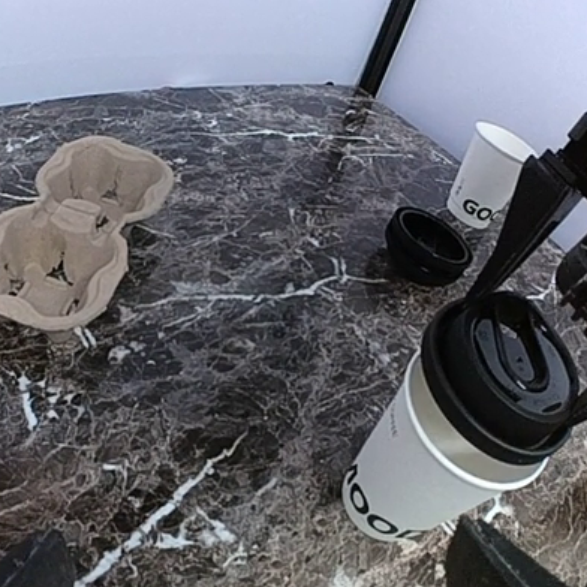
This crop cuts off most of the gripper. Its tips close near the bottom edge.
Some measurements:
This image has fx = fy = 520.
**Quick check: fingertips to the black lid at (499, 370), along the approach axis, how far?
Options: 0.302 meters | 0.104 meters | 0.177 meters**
0.104 meters

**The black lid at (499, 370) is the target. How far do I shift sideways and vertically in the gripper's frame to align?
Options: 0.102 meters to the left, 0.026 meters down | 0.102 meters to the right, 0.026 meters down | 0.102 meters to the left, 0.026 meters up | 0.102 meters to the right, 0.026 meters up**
0.102 meters to the right, 0.026 meters down

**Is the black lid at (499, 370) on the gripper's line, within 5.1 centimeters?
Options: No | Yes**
No

